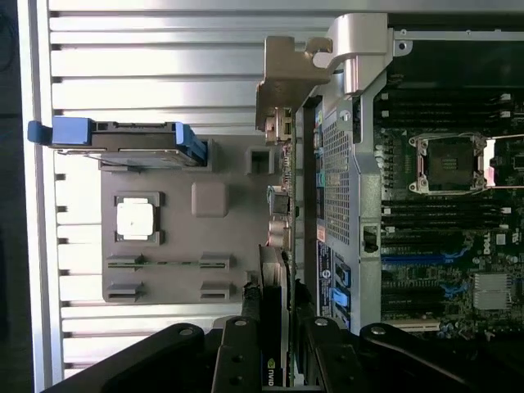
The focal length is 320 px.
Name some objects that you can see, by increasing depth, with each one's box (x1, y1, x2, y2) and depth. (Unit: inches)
open computer chassis: [257, 14, 524, 341]; 15.4 in
green motherboard: [374, 88, 524, 340]; 15.4 in

